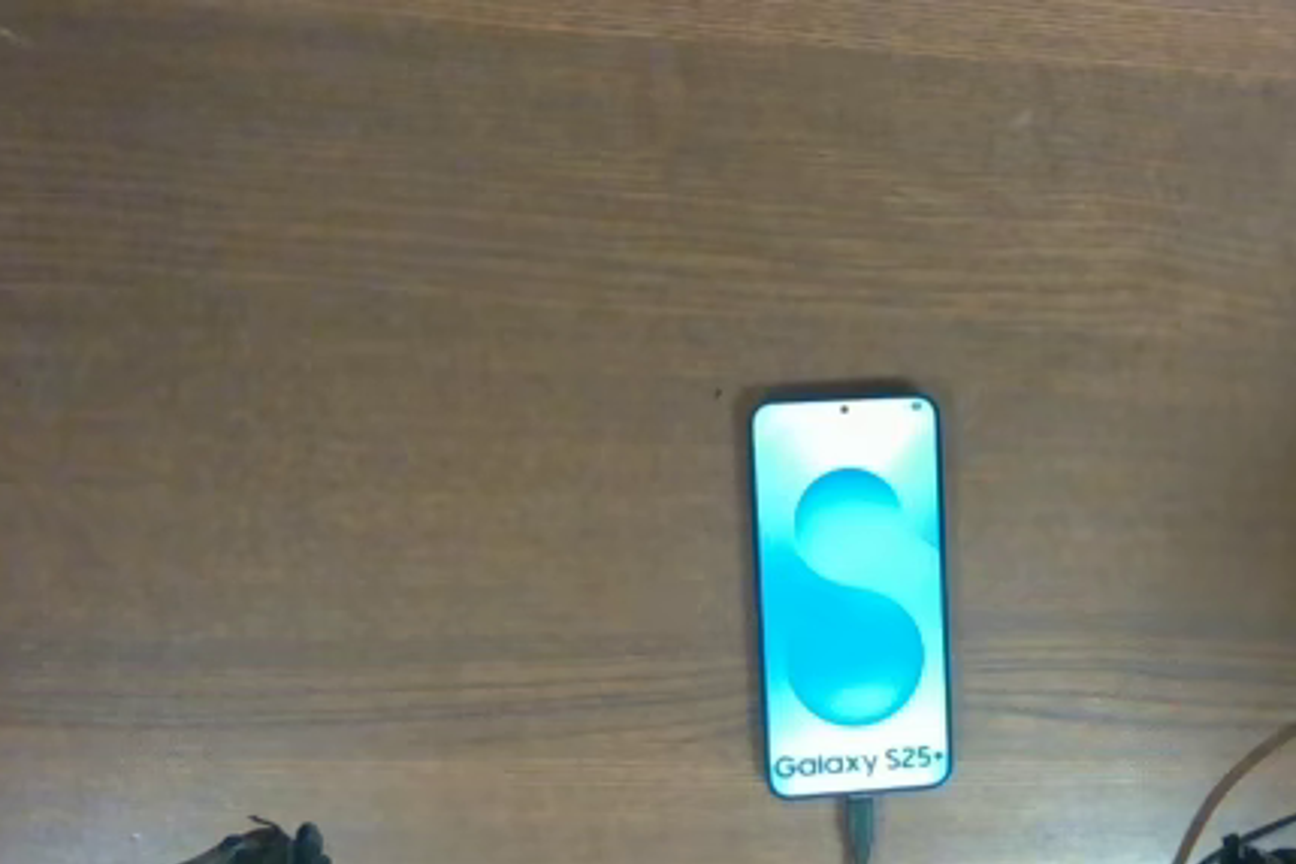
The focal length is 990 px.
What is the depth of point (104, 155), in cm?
35.6
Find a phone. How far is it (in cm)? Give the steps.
Pixel: (850, 572)
Edge pixels: (844, 399), (860, 791)
Size in the image = √((860 − 844)² + (791 − 399)²) = 392 px
Physical size ≈ 15.7 cm
Depth = focal length × physical size / size in the image = 990 × 15.7 / 392 = 39.7 cm
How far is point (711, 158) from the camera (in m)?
0.381
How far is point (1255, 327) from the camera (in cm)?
41.1
